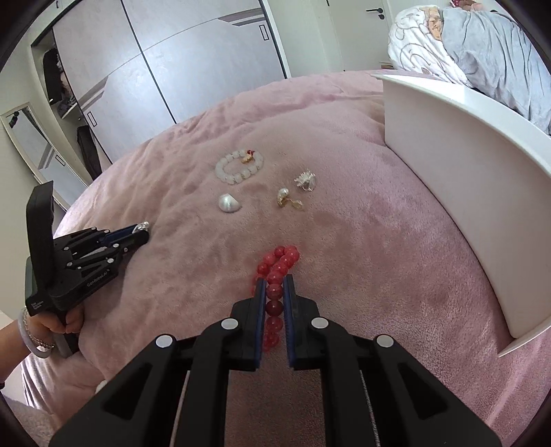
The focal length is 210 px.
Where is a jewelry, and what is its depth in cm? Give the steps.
Position in the image: (247, 155)
Opposite edges: (217, 177), (259, 153)
Span in the image = sqrt((259 - 217)^2 + (177 - 153)^2) = 48 px
Actual span ≈ 6.2 cm
Distance = focal length * actual span / span in the image = 210 * 6.2 / 48 = 27.1 cm
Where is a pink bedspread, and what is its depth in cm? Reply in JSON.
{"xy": [387, 263], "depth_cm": 13.4}
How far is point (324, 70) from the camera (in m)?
1.853
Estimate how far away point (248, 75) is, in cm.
124.8
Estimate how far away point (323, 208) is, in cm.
18.2
